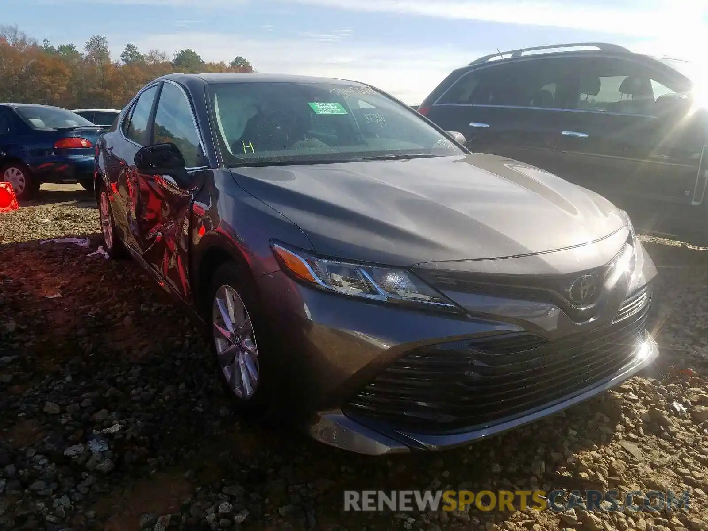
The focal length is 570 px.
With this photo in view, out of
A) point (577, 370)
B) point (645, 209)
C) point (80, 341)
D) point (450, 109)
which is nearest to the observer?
point (577, 370)

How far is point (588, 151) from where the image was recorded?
5.19 m

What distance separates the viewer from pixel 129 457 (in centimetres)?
232

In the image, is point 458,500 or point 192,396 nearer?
point 458,500

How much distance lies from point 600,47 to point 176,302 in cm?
452

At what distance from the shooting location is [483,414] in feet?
6.48

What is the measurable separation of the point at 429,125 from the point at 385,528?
2511 mm

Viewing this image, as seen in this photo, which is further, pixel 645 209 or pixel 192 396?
pixel 645 209

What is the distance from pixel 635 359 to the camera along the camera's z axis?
2443 mm

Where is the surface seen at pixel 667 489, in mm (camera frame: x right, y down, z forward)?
(1216, 871, 2207)

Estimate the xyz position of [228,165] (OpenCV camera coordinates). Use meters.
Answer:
(-0.59, -0.47, 2.65)

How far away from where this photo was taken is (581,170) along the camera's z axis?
526 centimetres

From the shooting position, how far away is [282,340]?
80.8 inches

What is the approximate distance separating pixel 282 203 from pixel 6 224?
5.71 meters

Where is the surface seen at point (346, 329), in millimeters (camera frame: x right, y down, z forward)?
(-26, 212, 1875)

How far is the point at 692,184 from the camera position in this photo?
4.54 metres

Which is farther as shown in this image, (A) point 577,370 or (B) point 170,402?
(B) point 170,402

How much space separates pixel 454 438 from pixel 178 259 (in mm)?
1680

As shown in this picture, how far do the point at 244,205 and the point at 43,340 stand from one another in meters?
1.90

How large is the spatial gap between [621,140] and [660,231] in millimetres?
859

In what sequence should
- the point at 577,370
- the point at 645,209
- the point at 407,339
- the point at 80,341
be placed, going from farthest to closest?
1. the point at 645,209
2. the point at 80,341
3. the point at 577,370
4. the point at 407,339

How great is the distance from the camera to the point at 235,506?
204 centimetres

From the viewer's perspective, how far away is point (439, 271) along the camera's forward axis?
1901mm
